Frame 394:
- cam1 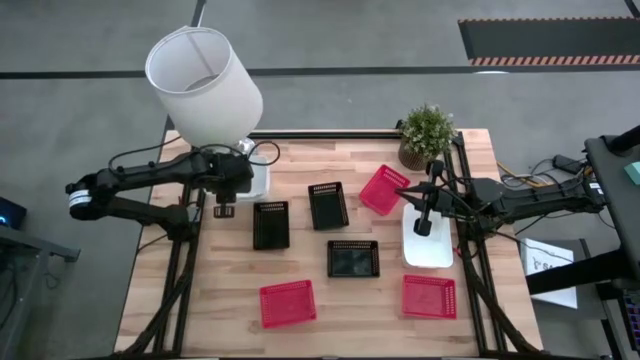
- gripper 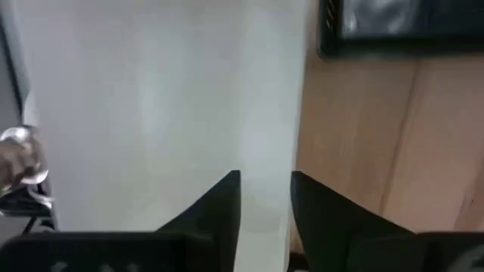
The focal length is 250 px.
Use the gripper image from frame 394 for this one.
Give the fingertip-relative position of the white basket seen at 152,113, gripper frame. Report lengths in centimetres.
left 8.8 cm; up 0.4 cm; forward 10.4 cm
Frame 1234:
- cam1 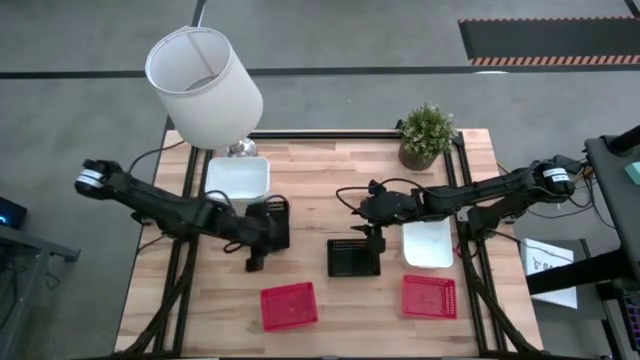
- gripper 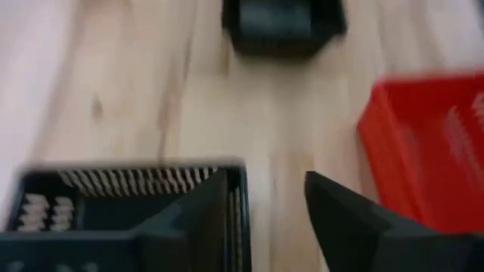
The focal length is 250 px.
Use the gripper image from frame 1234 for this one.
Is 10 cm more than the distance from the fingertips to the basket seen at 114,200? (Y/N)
N
